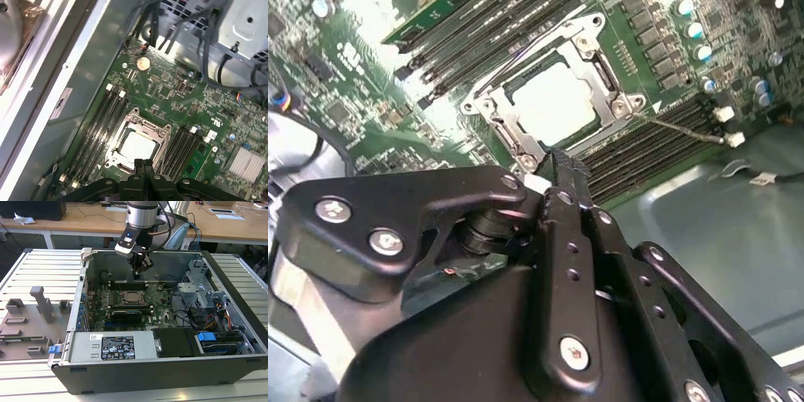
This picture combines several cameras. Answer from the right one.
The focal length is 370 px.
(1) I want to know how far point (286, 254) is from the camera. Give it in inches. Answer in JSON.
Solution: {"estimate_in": 2.6}
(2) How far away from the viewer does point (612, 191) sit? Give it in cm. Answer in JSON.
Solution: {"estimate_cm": 26.6}
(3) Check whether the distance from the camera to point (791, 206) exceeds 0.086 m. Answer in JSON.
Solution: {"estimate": true}
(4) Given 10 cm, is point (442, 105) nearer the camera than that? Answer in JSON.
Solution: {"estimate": false}
